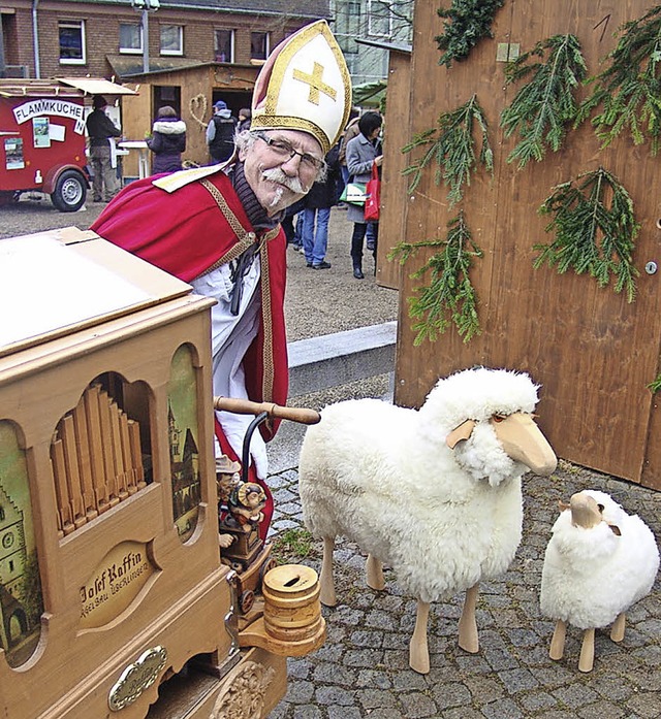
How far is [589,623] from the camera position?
319 cm

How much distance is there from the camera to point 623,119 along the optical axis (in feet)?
14.2

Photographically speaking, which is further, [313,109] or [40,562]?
[313,109]

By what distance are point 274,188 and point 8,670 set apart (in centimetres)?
170

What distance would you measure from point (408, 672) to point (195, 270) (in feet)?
5.76

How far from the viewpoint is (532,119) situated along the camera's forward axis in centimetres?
462

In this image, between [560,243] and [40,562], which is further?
[560,243]

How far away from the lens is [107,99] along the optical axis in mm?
18375

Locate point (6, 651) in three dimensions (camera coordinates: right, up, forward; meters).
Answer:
(-0.61, -0.55, 1.58)

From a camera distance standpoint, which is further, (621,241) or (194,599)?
(621,241)

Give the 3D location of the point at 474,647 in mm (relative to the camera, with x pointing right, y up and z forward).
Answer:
(578, -1156, 3346)

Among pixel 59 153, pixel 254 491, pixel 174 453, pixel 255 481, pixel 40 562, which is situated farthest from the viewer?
pixel 59 153

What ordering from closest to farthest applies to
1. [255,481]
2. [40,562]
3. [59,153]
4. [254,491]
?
1. [40,562]
2. [254,491]
3. [255,481]
4. [59,153]

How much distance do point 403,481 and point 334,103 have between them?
137 centimetres

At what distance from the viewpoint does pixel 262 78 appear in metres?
2.82

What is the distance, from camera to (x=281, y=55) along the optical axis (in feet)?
9.14

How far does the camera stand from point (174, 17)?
3272 centimetres

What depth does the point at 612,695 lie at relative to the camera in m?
3.13

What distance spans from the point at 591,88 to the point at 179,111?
51.4ft

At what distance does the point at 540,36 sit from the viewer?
4.60m

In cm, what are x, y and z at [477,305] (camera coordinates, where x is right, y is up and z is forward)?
(92, 34, 522)

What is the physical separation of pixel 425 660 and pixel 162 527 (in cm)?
169

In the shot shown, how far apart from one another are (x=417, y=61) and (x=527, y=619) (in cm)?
335
